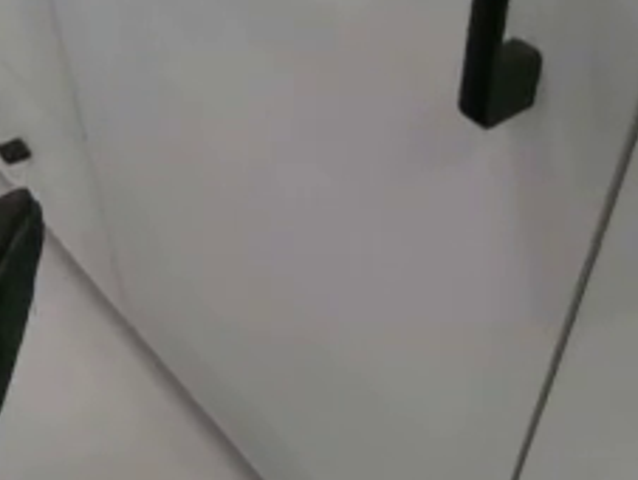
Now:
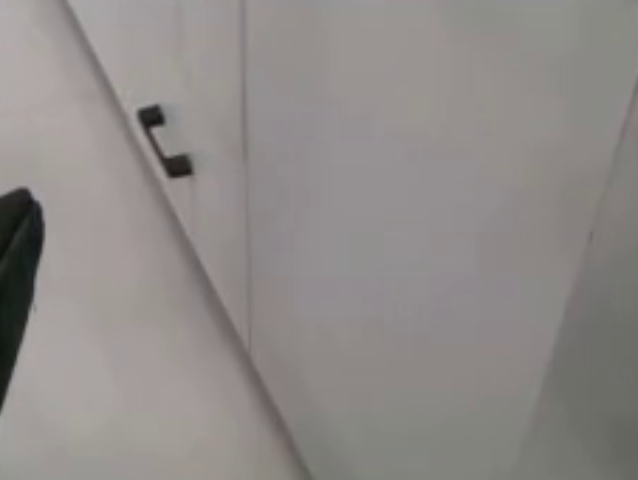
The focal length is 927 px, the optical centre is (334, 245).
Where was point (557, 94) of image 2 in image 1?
[380, 64]
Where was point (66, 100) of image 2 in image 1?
out of view
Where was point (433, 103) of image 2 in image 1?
[266, 74]
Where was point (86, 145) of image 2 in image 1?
out of view
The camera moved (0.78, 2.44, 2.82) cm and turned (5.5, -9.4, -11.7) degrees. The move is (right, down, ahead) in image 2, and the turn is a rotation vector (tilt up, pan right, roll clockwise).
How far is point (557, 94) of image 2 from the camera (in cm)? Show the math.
In image 1: (380, 64)
Lens distortion: small
With the camera's turn undone = (380, 64) rotated by (-5.5, 9.4, 11.7) degrees = (560, 180)
Parallax in y = 180 - 94 = 86 px
Pixels from centre = 180 - 245 = -65 px
Depth = (focal length * move down - pixels from centre * move ahead) / parallax = (927 * 2.44 - (-65) * 2.82) / 86 = (2261.88 - (-183.3)) / 86 = 2445.18 / 86 = 28.4 cm
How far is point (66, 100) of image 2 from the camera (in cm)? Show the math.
In image 1: out of view, so can't triangulate
Estimated depth: about 117.1 cm
